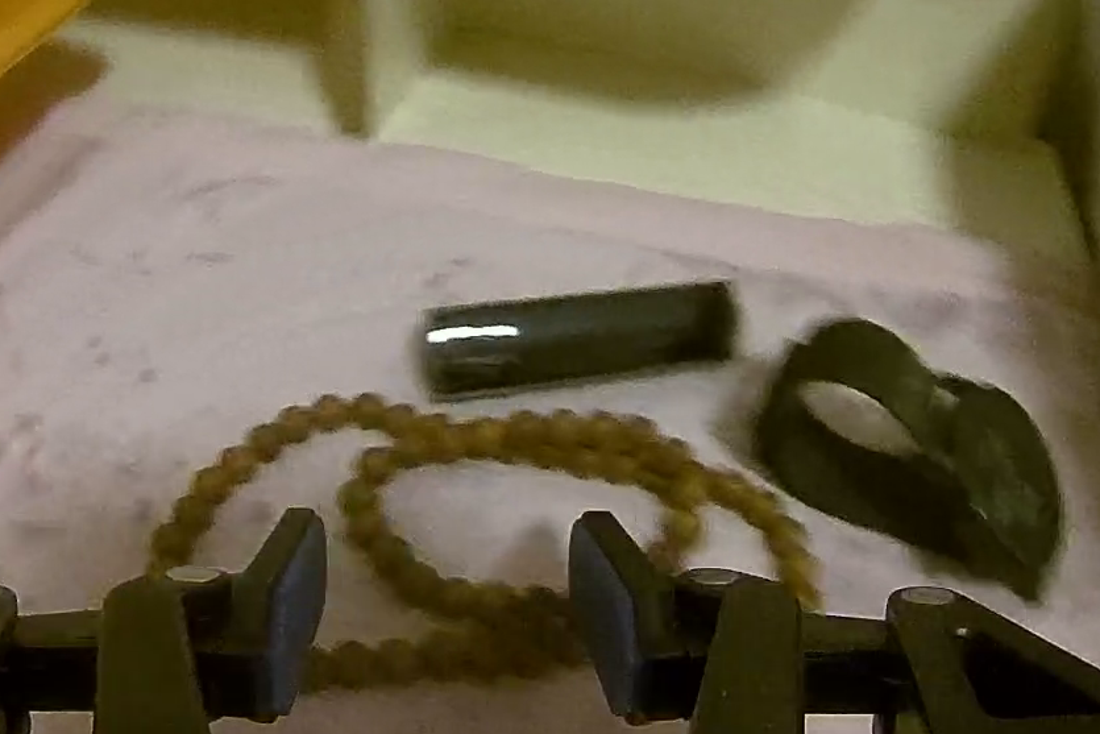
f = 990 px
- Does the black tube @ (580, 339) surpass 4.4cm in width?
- no
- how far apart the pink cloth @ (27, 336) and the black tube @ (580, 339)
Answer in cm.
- about 13.5cm
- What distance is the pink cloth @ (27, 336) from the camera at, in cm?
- about 23.1cm
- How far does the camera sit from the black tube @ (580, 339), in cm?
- about 21.9cm
